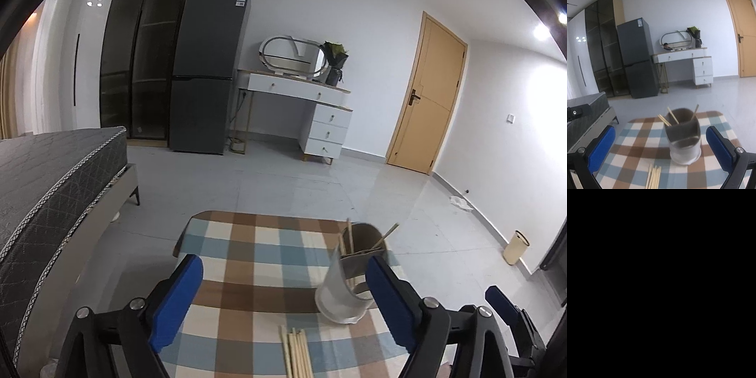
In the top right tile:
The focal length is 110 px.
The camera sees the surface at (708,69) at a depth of 172.4 centimeters.
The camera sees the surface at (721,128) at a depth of 45.2 centimeters.
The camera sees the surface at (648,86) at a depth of 190.1 centimeters.
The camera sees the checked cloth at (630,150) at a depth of 43.1 centimeters.
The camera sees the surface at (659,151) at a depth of 41.2 centimeters.
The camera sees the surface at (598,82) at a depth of 208.1 centimeters.
